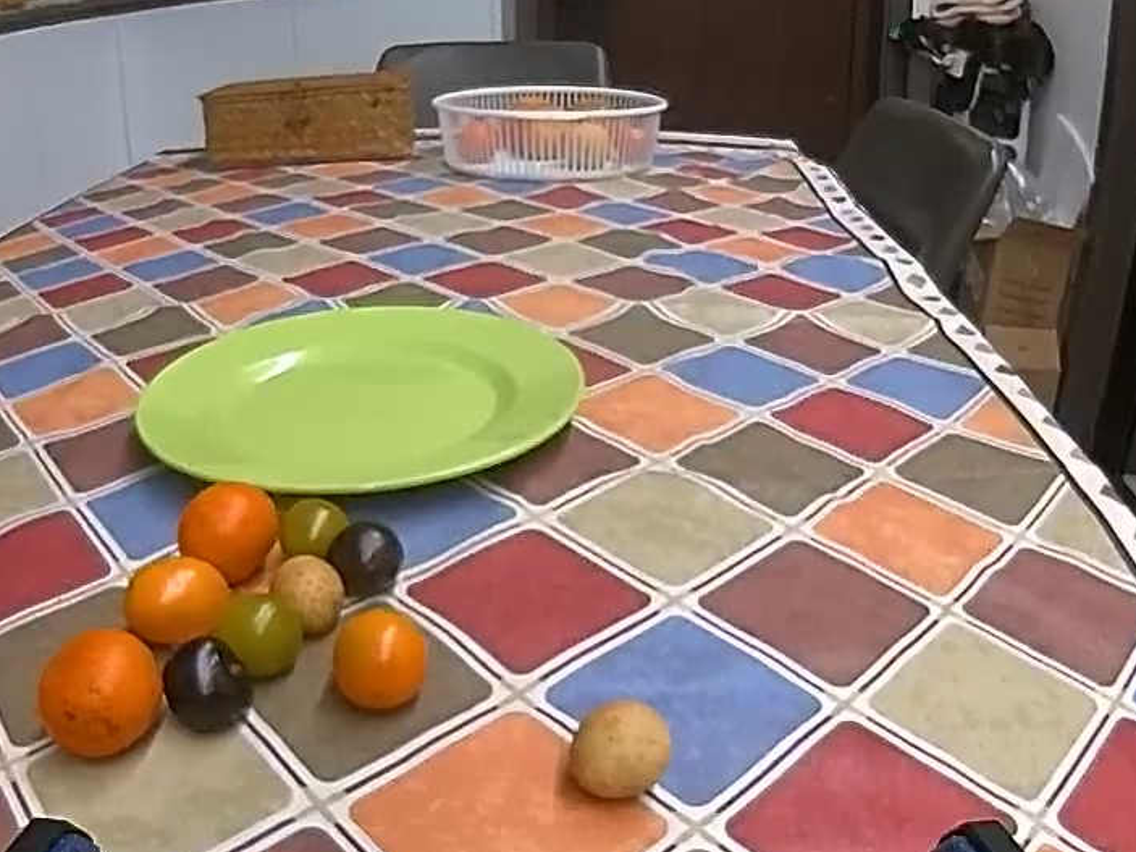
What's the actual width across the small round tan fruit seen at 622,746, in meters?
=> About 0.027 m
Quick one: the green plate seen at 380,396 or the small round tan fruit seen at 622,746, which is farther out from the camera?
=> The green plate
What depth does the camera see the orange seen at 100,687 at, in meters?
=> About 0.271 m
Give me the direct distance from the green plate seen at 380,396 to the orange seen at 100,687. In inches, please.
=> About 10.3 in
